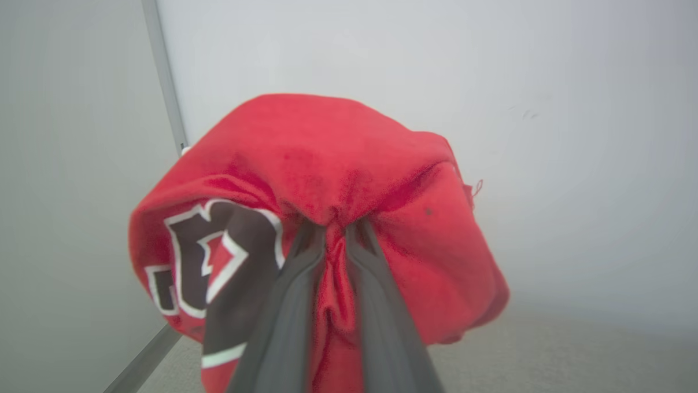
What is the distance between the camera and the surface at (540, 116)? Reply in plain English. Roughly 17.0 inches from the viewpoint.
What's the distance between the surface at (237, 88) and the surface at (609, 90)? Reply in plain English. ~24.7 inches
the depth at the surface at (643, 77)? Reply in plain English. Roughly 14.7 inches.
